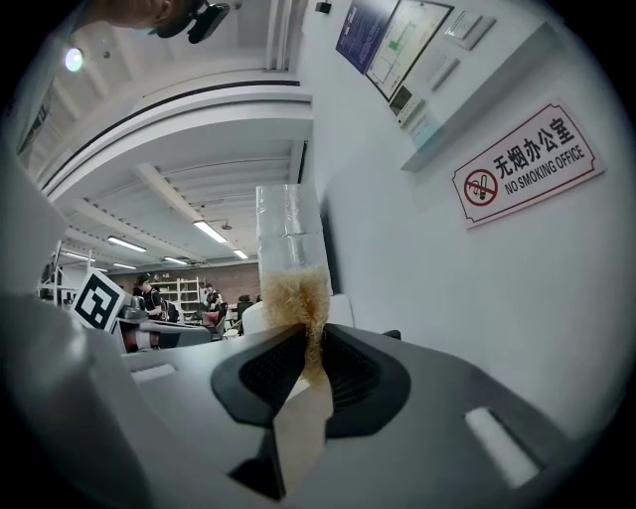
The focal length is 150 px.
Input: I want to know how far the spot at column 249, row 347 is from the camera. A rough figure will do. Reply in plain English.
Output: Approximately 0.06 m.
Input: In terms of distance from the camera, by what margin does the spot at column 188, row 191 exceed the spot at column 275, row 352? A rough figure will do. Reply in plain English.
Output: That's about 1.77 m.
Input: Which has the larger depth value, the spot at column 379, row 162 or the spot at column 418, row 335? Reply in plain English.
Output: The spot at column 379, row 162, by depth.
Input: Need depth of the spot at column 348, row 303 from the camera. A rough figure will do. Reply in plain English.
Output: 0.69 m from the camera.
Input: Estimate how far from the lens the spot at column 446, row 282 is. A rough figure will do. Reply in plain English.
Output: Its depth is about 0.26 m.
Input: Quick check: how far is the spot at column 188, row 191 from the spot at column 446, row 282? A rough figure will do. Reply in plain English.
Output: approx 2.96 m
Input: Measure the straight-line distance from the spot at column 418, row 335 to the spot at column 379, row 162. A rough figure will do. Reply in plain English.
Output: Just about 0.53 m.
